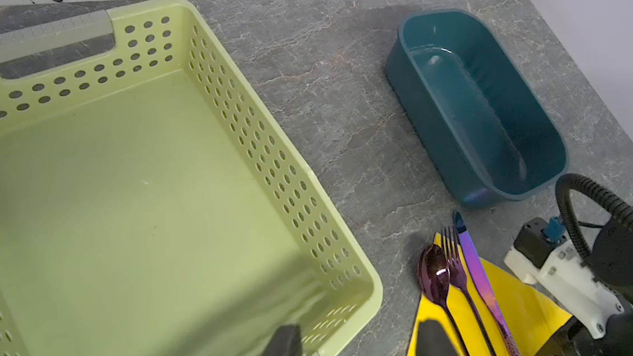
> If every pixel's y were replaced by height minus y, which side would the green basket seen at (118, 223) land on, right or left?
Left.
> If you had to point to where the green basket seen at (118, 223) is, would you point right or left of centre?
Left.
